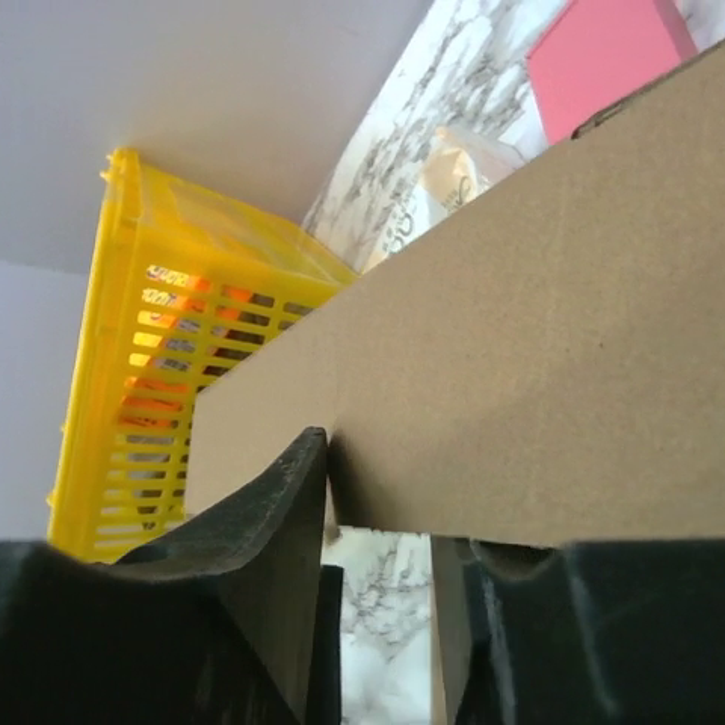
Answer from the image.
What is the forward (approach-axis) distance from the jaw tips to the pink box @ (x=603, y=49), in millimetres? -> Along the tool axis, the pink box @ (x=603, y=49) sits beyond the tool tip by 243 mm.
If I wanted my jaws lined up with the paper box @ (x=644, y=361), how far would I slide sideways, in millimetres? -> The side offset from the fingertips to the paper box @ (x=644, y=361) works out to 39 mm to the right.
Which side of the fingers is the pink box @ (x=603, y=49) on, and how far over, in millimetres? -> The side-to-side move that centers the gripper on the pink box @ (x=603, y=49) is 114 mm to the right.
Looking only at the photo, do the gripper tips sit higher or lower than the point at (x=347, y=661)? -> In the photo, the gripper tips appear higher than the point at (x=347, y=661).
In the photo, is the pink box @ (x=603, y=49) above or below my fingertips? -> The pink box @ (x=603, y=49) appears above the fingertips in the photo.
